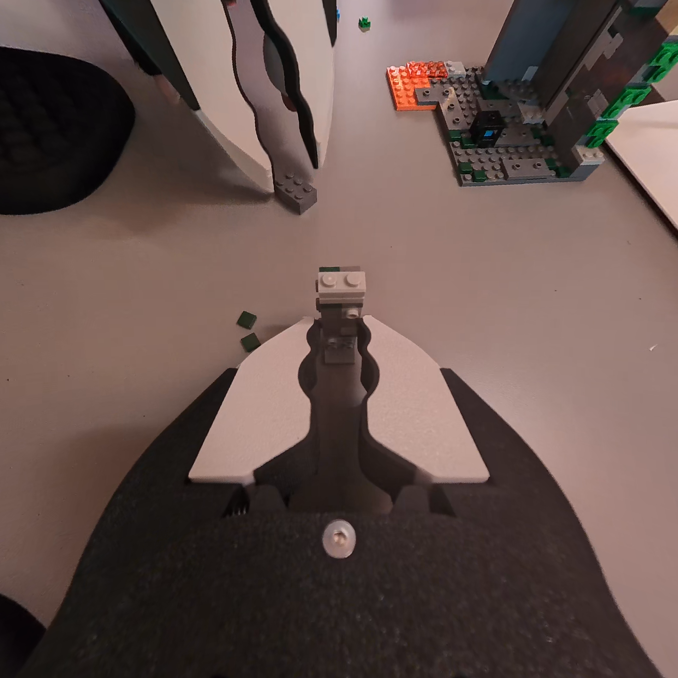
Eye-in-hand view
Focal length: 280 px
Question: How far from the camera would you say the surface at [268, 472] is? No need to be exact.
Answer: 7 cm

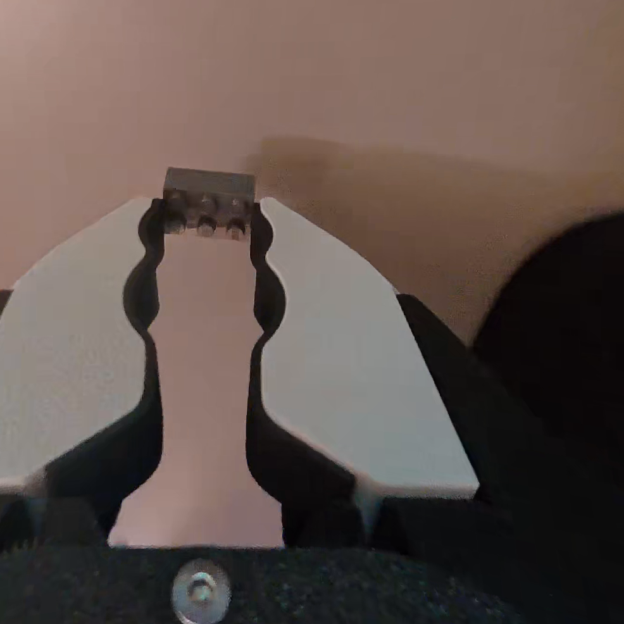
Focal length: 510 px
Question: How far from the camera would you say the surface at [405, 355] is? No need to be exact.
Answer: 9 cm

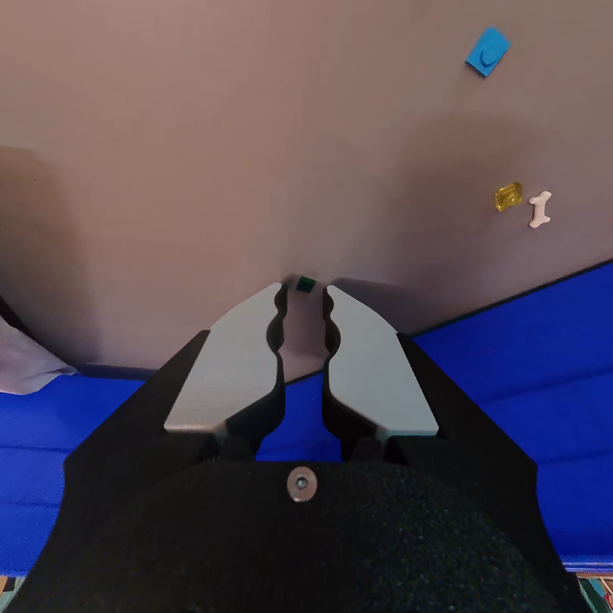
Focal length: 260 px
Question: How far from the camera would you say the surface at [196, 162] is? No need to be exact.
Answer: 10 cm

